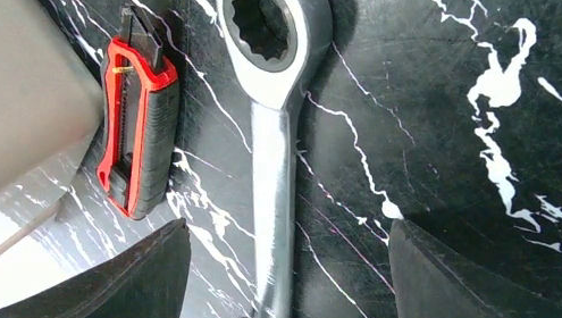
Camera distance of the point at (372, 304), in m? 0.186 m
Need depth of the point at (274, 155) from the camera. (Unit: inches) 6.3 in
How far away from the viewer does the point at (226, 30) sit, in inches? 5.3 in
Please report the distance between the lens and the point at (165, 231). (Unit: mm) 130 mm
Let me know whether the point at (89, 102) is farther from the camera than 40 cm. no
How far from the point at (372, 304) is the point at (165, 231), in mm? 93 mm
